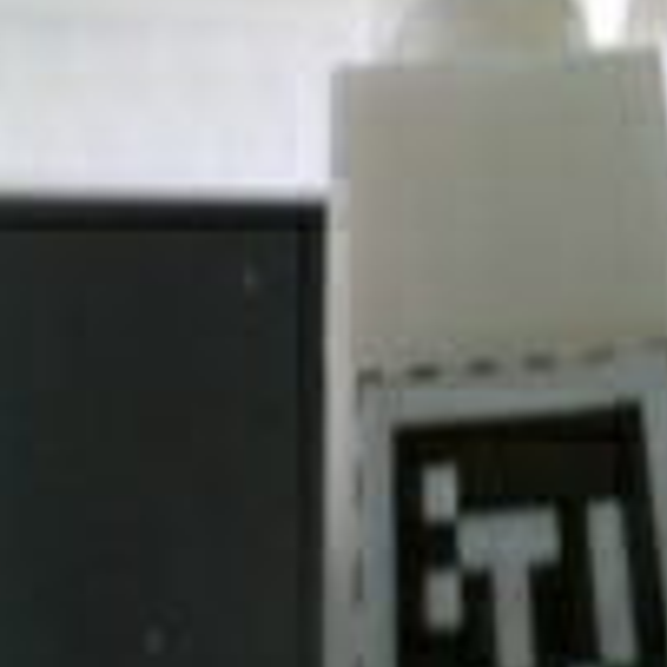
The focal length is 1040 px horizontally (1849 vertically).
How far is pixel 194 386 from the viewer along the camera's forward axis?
243 mm

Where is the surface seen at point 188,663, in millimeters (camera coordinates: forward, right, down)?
(301, -40, 52)

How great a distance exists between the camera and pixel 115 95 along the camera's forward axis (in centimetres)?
16.2

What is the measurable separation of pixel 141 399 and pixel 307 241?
0.048m

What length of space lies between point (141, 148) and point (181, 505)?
0.107 metres

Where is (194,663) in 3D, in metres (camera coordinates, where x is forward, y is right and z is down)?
(0.301, -0.038, 0.052)

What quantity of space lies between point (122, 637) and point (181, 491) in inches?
1.70

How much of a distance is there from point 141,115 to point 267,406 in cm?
8.9

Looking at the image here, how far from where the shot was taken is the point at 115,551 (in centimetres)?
27.3

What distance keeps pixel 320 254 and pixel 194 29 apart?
2.81 inches

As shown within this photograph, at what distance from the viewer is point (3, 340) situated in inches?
9.22

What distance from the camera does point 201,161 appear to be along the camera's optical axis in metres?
0.167

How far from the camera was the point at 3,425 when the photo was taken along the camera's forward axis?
9.78 inches

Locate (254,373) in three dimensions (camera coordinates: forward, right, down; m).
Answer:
(0.241, -0.018, 0.005)

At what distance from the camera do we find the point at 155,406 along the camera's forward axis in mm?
246

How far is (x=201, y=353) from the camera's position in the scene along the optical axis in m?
0.238

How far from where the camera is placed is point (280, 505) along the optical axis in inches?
10.48
